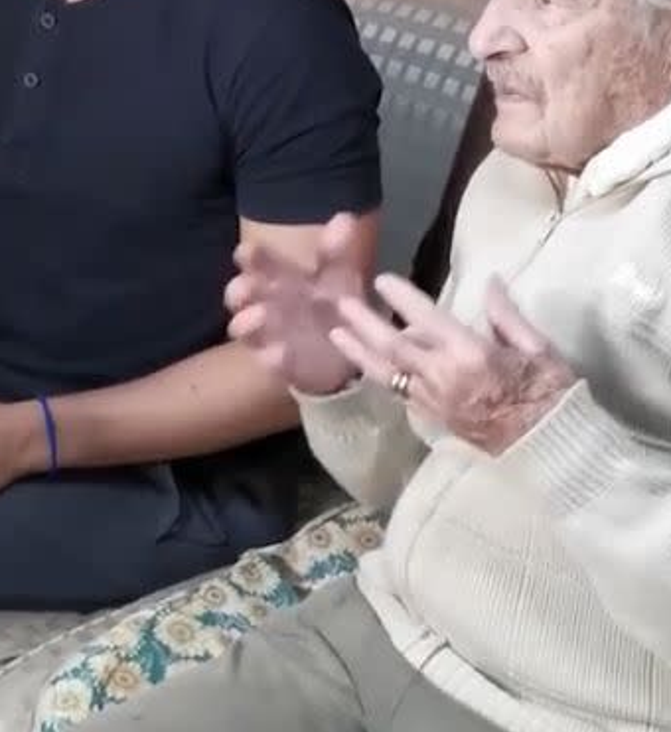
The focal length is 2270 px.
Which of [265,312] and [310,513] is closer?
[265,312]

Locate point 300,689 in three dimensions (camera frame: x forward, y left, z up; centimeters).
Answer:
(160, 2, -23)

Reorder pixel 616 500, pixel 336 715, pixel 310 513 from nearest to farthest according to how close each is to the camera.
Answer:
1. pixel 616 500
2. pixel 336 715
3. pixel 310 513

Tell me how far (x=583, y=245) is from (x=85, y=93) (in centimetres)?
51

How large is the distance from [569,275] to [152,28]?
18.9 inches

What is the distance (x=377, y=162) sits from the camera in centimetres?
183

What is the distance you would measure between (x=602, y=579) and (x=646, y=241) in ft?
0.78

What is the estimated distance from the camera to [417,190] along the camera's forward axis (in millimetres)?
2060

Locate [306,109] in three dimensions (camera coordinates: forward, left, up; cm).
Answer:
(178, 2, 20)

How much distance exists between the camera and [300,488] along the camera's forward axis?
2061 millimetres

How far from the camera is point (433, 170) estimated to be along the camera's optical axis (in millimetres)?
2060

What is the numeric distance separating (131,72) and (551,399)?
614 millimetres

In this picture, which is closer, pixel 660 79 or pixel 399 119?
pixel 660 79

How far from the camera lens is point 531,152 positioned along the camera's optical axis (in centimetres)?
155

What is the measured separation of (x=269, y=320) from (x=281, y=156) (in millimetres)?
262

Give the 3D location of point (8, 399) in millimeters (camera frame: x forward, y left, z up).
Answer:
(1920, 277, -28)

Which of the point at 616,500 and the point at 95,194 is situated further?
the point at 95,194

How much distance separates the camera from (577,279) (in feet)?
4.96

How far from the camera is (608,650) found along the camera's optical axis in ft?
4.83

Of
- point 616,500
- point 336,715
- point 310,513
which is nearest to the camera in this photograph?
point 616,500

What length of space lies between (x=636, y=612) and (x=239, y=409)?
54 cm

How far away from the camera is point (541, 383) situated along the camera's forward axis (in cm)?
136

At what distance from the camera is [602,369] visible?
58.6 inches
